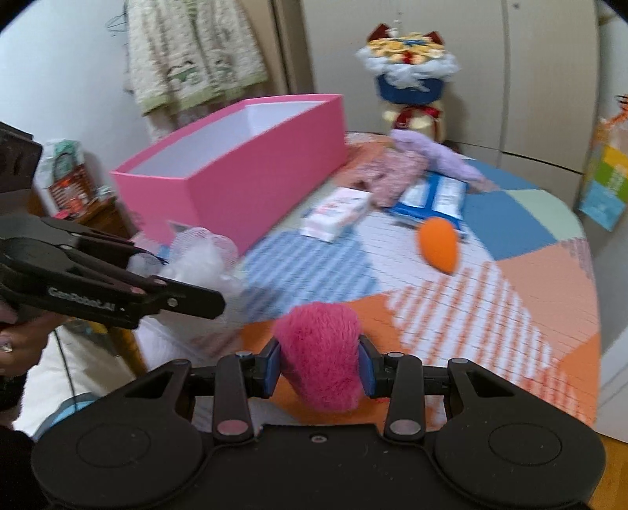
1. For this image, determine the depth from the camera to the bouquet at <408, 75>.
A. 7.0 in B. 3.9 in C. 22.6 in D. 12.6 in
C. 22.6 in
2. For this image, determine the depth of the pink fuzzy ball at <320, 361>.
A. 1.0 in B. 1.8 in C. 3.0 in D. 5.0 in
D. 5.0 in
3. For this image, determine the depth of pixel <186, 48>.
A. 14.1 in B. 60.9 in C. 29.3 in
C. 29.3 in
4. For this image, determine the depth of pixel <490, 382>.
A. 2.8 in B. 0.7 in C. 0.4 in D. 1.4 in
A. 2.8 in
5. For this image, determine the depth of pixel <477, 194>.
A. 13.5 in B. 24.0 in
A. 13.5 in
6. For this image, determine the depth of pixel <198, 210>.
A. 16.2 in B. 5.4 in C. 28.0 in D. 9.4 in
D. 9.4 in
